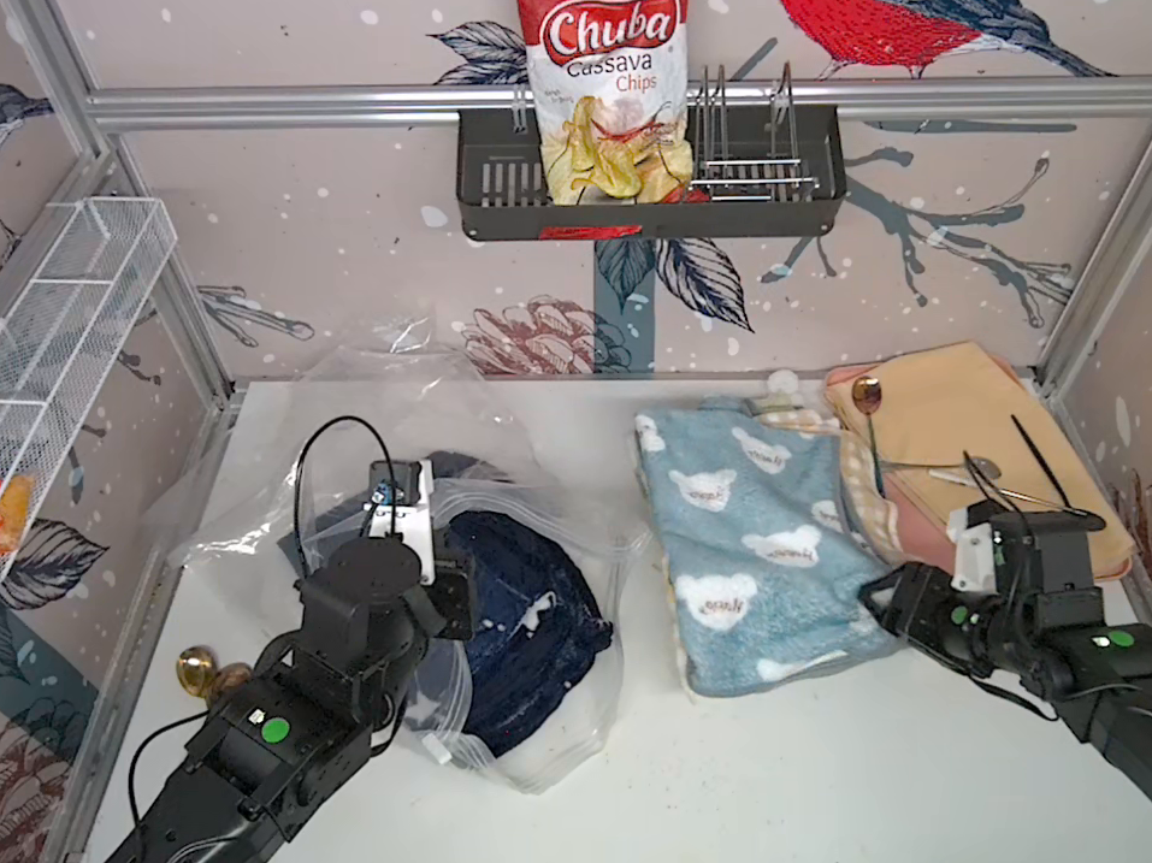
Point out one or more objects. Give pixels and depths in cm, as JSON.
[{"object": "red cassava chips bag", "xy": [603, 29], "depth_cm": 83.1}]
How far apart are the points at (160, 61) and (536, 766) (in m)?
0.831
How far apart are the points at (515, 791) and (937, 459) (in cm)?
67.5
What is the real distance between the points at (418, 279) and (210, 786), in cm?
80.3
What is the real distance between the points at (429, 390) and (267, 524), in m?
0.279
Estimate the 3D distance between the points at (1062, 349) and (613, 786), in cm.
86.3
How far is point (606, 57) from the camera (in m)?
0.832
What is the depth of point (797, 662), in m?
0.828
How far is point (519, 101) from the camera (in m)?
0.916
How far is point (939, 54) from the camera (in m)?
0.953
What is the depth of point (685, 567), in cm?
85.6
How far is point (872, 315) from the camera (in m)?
1.229
